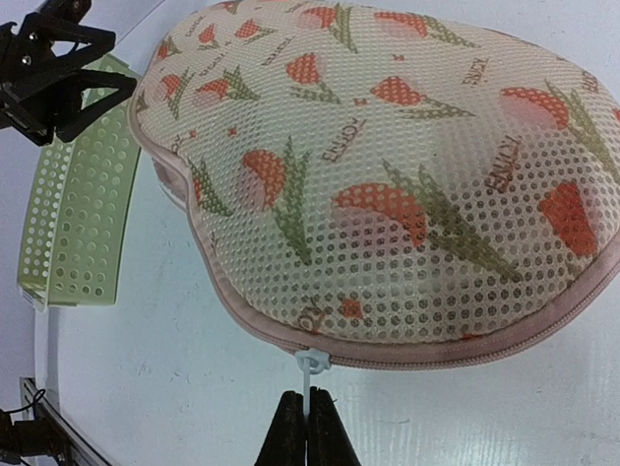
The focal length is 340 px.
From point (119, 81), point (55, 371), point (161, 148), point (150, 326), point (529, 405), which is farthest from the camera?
point (55, 371)

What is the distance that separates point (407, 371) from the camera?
155 mm

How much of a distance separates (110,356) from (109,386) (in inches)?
1.48

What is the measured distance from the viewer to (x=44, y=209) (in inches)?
15.19

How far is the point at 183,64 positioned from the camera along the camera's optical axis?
0.646 feet

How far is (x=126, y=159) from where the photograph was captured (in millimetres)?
324

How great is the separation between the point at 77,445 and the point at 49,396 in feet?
0.565

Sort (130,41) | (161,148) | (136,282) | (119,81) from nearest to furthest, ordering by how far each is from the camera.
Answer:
(161,148) → (119,81) → (136,282) → (130,41)

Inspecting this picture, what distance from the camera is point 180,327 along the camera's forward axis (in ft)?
0.825

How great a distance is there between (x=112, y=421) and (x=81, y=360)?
11.4 centimetres

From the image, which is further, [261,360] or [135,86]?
[135,86]

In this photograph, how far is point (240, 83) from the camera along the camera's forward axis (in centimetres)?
16.6

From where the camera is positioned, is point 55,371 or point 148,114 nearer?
point 148,114

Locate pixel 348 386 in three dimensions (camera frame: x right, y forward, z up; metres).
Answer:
(0.021, 0.170, -0.083)

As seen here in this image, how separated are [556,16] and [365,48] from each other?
5.01 inches

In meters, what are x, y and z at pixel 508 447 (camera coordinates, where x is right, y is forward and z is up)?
(0.094, 0.119, -0.101)

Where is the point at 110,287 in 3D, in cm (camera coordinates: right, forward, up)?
(-20.9, 30.9, -5.7)

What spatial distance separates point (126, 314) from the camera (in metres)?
0.302

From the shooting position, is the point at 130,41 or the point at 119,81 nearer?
the point at 119,81

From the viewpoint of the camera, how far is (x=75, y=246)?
0.895 feet

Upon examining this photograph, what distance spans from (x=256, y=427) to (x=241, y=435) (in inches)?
0.67

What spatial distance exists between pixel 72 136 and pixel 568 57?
355 mm

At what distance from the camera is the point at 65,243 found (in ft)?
0.863
